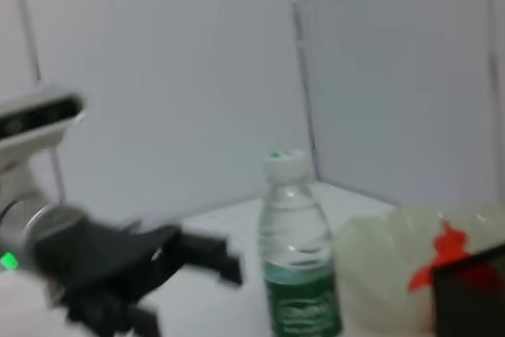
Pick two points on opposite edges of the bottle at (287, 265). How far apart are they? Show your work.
Physical size ~ 5.6 cm
Edge pixels: (263, 269), (333, 260)
Apparent size = sqrt((333 - 263)**2 + (269 - 260)**2) = 71 px
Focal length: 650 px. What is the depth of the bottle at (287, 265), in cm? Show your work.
Distance = focal length * physical size / apparent size = 650 * 5.6 / 71 = 51.3 cm
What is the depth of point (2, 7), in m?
0.847
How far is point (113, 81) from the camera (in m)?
0.923
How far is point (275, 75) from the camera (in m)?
1.030
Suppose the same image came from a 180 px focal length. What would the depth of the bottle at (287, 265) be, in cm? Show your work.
Distance = focal length * physical size / apparent size = 180 * 5.6 / 71 = 14.2 cm
